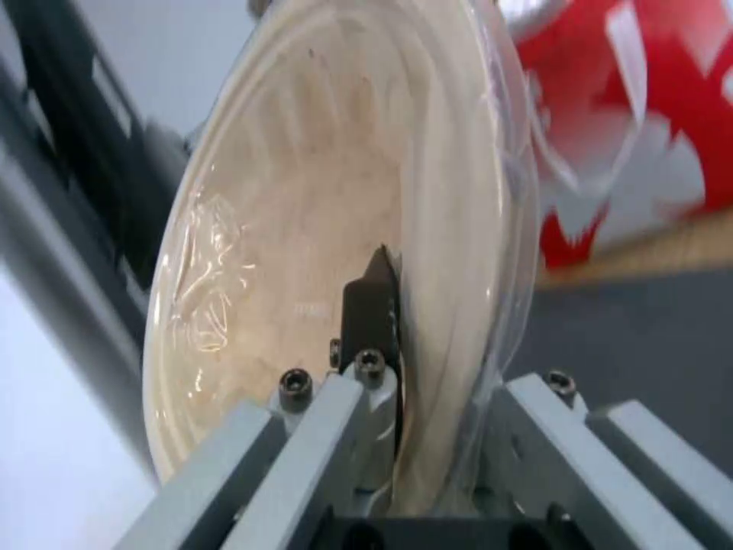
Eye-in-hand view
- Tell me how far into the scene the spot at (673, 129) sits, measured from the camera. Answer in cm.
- From the viewpoint of this photo, the spot at (673, 129) is 41.0 cm away.
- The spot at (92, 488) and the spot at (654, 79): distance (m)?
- A straight line from the spot at (92, 488) to the spot at (654, 79) would be 0.826 m long.
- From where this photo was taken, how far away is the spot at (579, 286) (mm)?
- The spot at (579, 286) is at a depth of 549 mm.
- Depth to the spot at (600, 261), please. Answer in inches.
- From where the picture was taken, the spot at (600, 261) is about 21.7 in away.
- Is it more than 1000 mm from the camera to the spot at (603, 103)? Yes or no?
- No
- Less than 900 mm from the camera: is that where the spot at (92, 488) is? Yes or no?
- Yes
